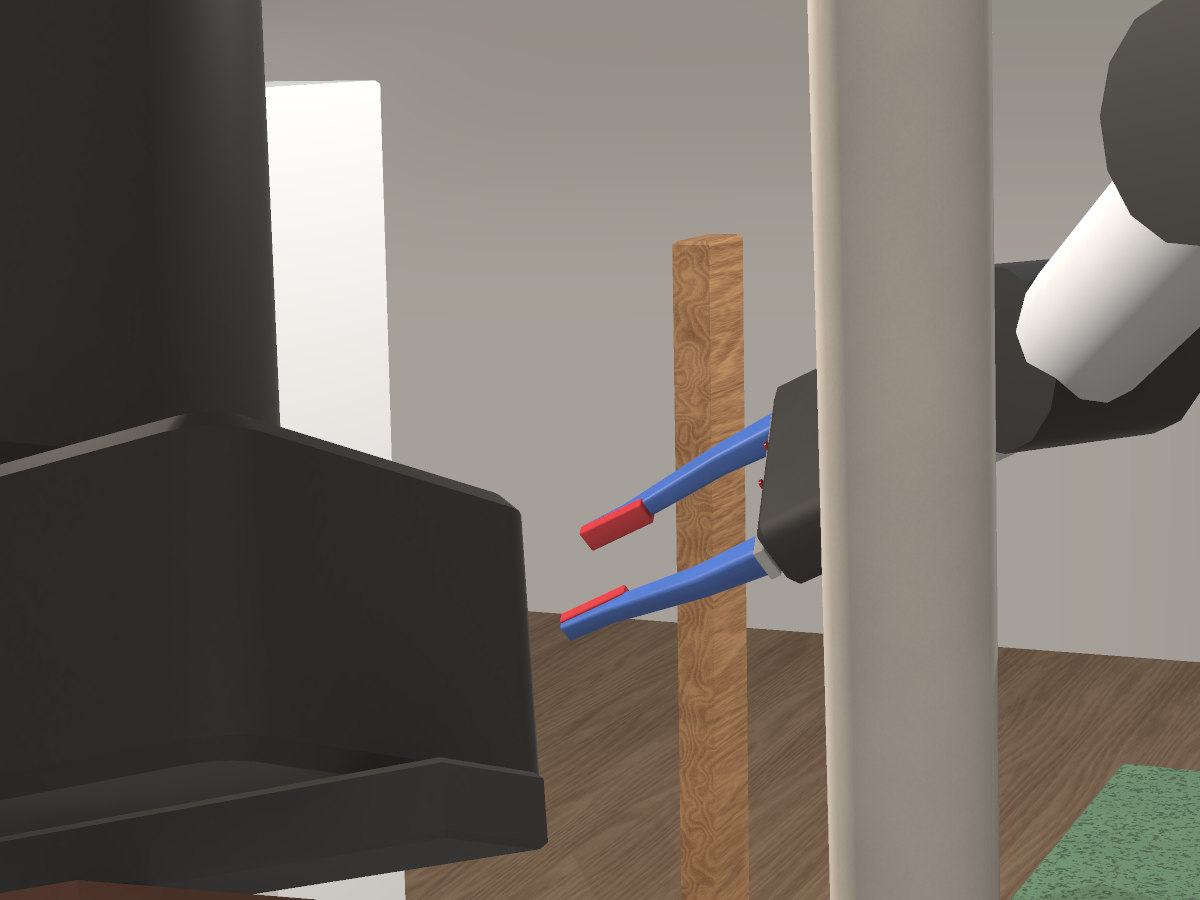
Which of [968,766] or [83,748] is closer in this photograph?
[83,748]

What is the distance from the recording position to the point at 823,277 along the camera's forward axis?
617 millimetres

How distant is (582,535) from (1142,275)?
1.431 ft

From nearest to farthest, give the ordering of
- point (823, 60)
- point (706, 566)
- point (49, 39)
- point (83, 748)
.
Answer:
1. point (83, 748)
2. point (49, 39)
3. point (823, 60)
4. point (706, 566)

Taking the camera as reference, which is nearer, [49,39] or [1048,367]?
[49,39]

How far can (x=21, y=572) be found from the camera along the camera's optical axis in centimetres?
20.5

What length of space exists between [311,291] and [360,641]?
2.61m

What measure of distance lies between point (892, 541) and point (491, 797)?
0.42 metres

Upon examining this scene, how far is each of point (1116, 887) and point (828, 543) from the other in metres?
0.70

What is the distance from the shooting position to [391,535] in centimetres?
21.3

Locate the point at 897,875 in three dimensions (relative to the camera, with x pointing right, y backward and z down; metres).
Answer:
(0.070, -0.639, 0.101)

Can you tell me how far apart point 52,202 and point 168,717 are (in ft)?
0.17

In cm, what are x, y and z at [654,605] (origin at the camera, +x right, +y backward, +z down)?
(2.7, -134.3, 7.7)

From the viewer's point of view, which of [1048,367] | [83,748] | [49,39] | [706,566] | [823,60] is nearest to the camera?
[83,748]

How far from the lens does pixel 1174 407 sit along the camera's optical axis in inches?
50.77

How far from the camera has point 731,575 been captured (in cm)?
131.6

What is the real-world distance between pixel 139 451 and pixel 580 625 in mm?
1168

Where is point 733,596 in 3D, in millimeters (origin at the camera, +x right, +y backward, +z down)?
(169, -3421, 186)

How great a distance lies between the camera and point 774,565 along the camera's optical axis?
1.31m

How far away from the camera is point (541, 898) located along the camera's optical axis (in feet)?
13.47

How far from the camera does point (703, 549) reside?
10.987ft

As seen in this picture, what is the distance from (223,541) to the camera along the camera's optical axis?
0.20m

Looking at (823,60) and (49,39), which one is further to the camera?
(823,60)
